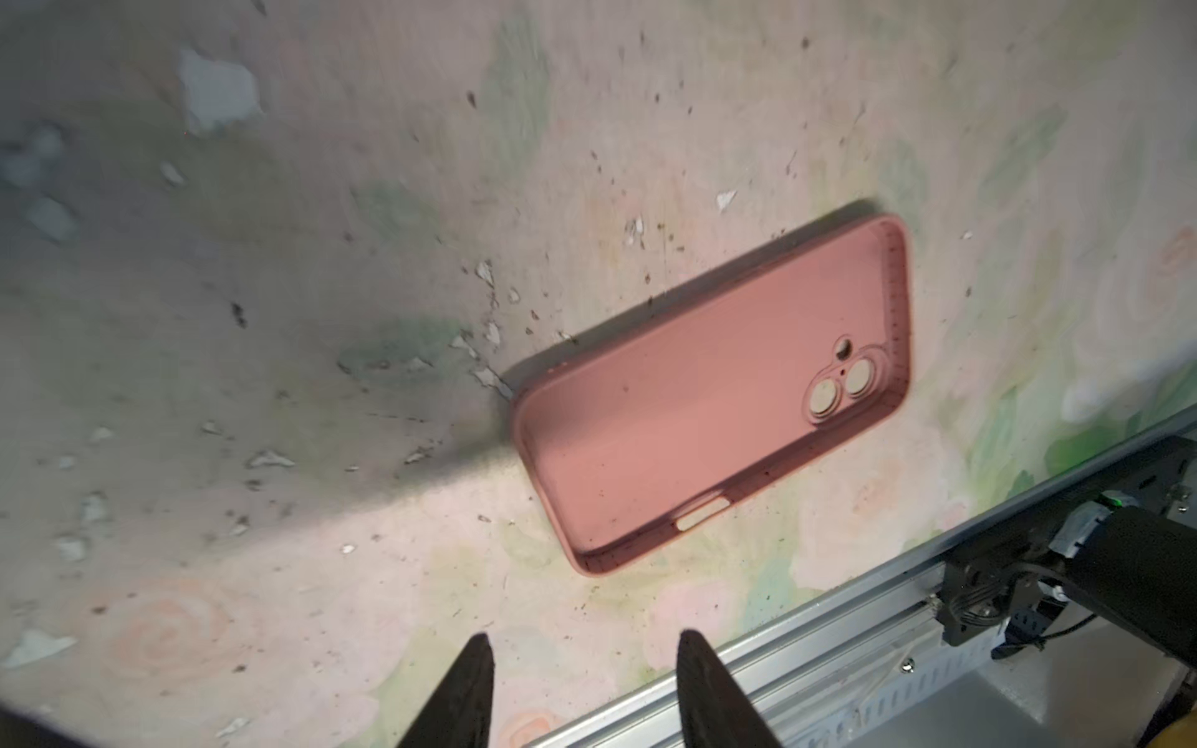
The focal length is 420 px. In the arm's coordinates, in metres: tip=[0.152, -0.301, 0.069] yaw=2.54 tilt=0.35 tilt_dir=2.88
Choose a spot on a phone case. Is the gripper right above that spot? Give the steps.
Phone case: pixel (654, 429)
Spot straight below the gripper: (523, 508)
Error right in the image ≈ 0.048 m
Error up in the image ≈ 0.022 m
Image right, in the arm's axes = (cos(yaw), sin(yaw)) = (cos(2.54), sin(2.54)) = (-0.824, 0.566)
Image up, in the arm's axes = (-sin(yaw), cos(yaw)) = (-0.566, -0.824)
Move = error right × image right + error up × image up = 0.048 × (-0.824, 0.566) + 0.022 × (-0.566, -0.824) = (-0.052, 0.009) m
New position = tip + move = (0.152, -0.301) + (-0.052, 0.009) = (0.100, -0.292) m
Length of the move = √((-0.052)² + 0.009²) = 0.053 m
Lined up (within 0.02 m)? 0.053 ≥ 0.02, so no
